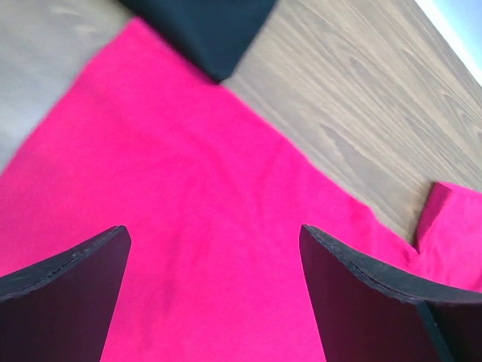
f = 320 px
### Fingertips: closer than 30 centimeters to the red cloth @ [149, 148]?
yes

